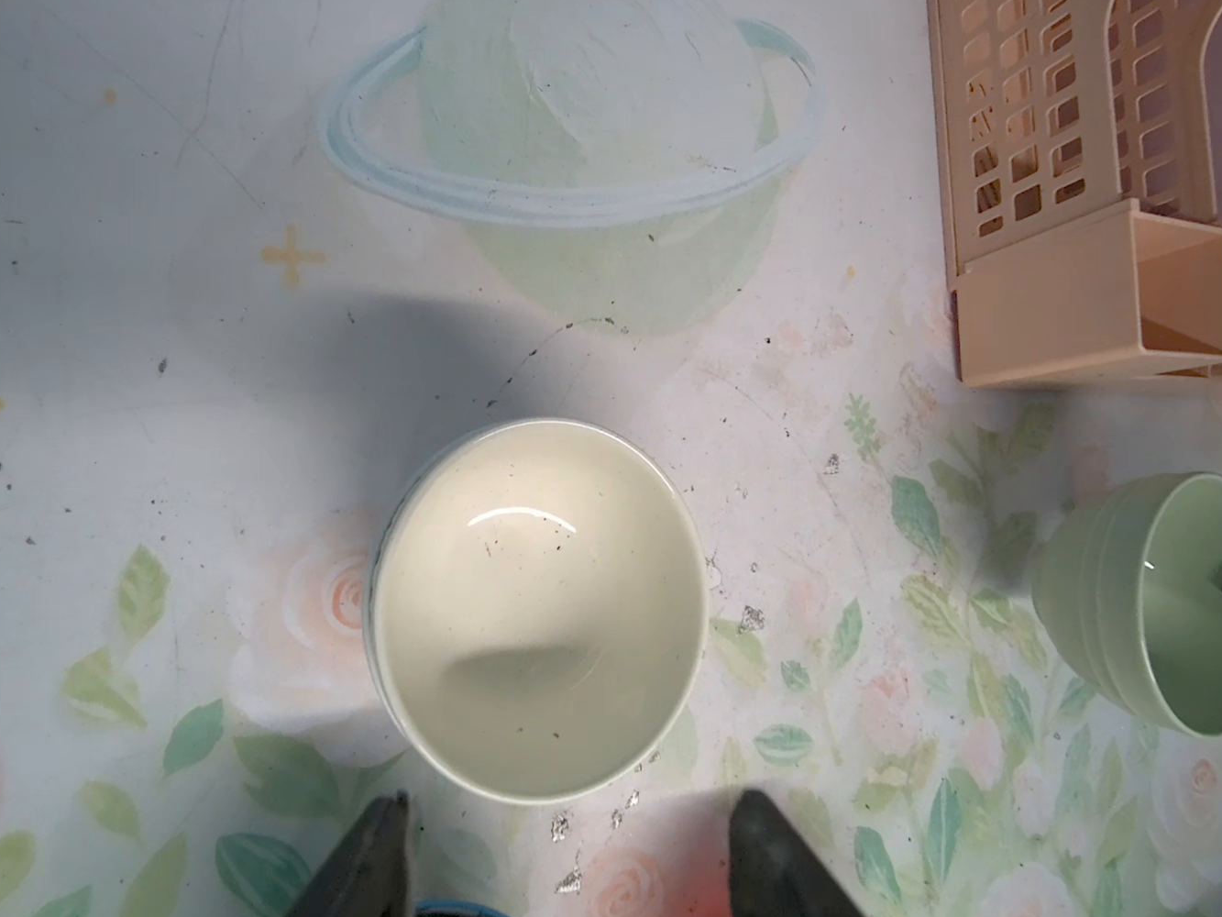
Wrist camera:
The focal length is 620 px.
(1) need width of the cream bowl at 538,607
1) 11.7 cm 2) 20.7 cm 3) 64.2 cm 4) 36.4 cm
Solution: 1
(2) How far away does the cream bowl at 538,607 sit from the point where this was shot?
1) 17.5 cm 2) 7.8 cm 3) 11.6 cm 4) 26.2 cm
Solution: 4
